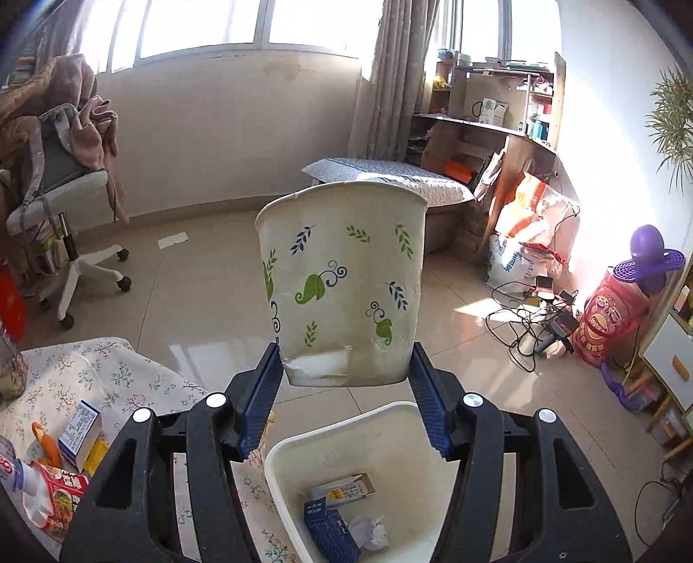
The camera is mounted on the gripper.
Not the length, the width: how wide is the paper cup? Reply in plain English.

In reality, the paper cup is 6.4 centimeters wide.

What's the range from the camera to the paper cup? Reply in plain English.

The camera's distance to the paper cup comes out to 9.6 centimeters.

